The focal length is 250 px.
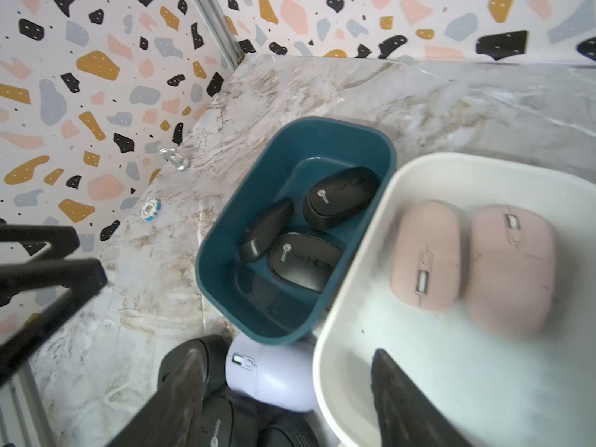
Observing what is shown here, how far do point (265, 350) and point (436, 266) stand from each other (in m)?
0.18

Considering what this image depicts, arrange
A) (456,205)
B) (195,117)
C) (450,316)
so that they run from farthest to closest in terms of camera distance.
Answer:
(195,117), (456,205), (450,316)

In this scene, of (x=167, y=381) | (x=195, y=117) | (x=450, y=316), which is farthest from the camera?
(x=195, y=117)

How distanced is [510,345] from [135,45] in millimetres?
676

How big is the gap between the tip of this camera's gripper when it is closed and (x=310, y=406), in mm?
187

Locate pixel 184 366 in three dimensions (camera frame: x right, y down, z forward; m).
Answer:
(-0.038, 0.045, 0.082)

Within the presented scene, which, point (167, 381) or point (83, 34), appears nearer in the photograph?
point (167, 381)

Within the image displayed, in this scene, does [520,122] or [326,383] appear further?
[520,122]

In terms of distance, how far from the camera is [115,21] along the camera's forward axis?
0.42 meters

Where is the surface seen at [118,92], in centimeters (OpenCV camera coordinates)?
(-34.2, -23.2, 45.9)

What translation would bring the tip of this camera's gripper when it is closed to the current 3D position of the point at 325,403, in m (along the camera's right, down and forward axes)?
(0.023, 0.075, 0.092)

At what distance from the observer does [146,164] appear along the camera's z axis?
54.1cm

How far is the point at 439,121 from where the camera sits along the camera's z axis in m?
0.34

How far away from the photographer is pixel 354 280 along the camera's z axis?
226mm

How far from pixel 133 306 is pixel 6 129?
0.32 meters

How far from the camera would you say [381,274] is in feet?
0.91

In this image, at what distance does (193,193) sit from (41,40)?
30.2 centimetres

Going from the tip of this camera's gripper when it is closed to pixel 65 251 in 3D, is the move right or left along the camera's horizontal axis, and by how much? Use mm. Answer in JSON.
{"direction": "left", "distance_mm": 155}

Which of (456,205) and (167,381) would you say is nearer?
(167,381)

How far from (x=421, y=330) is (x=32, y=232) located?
31.1 centimetres

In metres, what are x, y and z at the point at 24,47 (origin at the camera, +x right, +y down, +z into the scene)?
(-0.405, -0.243, 0.351)

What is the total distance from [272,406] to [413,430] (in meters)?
0.22

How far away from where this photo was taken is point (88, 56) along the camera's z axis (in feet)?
1.34

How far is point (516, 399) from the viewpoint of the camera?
20.5 centimetres

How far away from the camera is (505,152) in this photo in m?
0.29

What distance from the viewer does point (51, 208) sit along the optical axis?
43.4cm

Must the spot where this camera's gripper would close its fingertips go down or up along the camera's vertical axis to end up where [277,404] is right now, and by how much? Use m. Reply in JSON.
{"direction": "down", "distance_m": 0.112}
